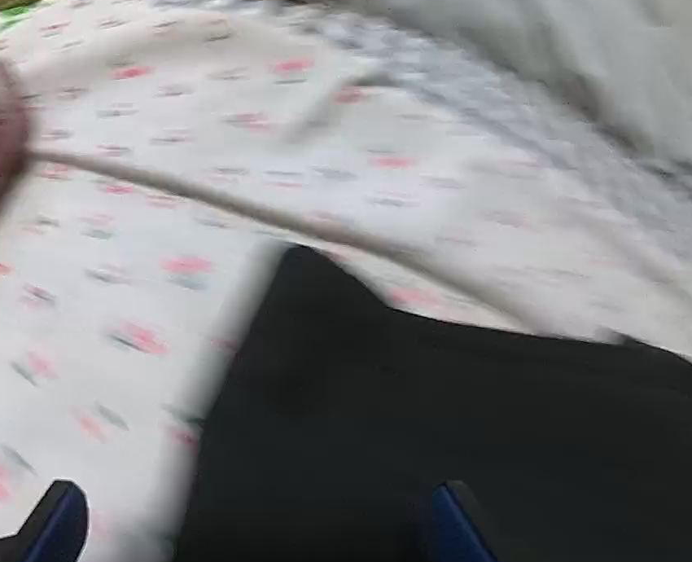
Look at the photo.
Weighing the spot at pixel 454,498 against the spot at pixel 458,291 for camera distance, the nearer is the spot at pixel 454,498.
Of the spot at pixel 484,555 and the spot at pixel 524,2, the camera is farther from the spot at pixel 524,2.
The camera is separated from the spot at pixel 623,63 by 0.443 metres.
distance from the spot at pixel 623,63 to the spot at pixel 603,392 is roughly 0.440 metres
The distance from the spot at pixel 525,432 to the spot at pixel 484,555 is 0.081 metres.
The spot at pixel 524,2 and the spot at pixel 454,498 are 0.490 metres apart.
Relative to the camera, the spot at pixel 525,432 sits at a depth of 0.154 metres.
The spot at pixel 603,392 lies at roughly 0.172 metres from the camera.
